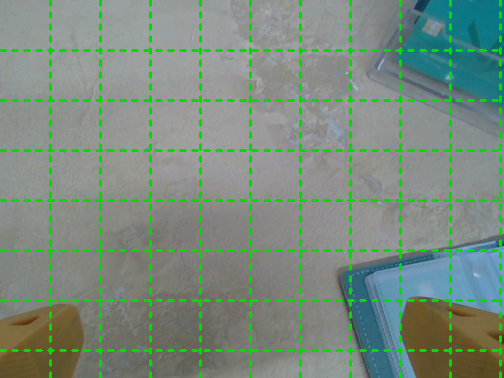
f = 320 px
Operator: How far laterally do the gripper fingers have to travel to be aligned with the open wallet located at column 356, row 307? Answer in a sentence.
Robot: Taken left-right from the claw, the open wallet located at column 356, row 307 is located 6.6 centimeters to the right.
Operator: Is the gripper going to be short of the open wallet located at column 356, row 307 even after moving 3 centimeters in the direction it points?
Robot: yes
